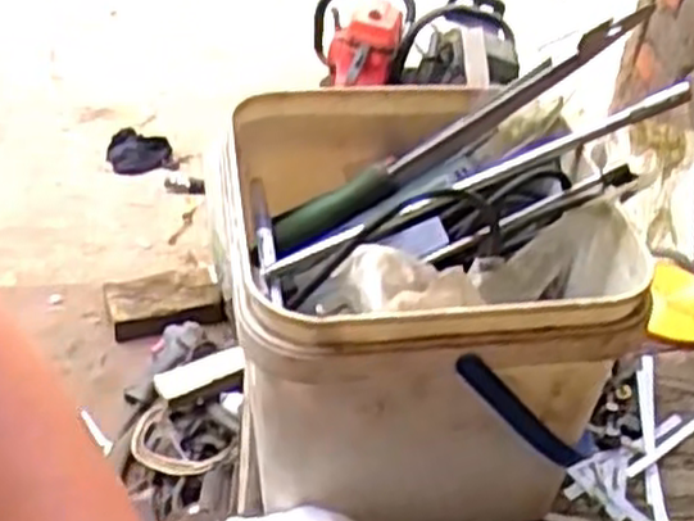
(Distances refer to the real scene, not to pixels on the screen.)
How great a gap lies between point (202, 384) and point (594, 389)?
3.929 feet

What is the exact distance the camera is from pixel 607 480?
619mm

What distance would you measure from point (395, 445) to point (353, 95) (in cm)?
20.4

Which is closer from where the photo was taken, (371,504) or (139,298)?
(371,504)

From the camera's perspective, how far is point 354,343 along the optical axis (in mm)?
437

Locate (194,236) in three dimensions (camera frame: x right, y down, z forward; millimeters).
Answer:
(-382, -60, 2409)

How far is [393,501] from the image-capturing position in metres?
0.555

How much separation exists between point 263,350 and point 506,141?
21.3 cm

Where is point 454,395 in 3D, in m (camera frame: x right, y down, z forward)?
(0.053, 0.067, 0.478)

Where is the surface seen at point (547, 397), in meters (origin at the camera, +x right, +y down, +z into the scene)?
(0.102, 0.069, 0.492)

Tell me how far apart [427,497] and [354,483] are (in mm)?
48

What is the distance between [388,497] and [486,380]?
0.394ft

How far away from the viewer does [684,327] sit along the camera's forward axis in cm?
72.3

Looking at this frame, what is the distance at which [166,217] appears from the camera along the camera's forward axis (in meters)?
2.478

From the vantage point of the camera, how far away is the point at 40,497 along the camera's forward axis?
0.246 m

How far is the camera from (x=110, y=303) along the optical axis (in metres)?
1.826

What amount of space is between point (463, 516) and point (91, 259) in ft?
6.074

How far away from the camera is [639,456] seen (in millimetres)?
634

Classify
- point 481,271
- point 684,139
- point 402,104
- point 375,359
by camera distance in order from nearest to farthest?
point 375,359, point 481,271, point 402,104, point 684,139

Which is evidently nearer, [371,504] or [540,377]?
[540,377]

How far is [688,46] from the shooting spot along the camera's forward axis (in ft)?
3.838

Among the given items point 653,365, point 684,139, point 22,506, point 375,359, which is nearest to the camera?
point 22,506
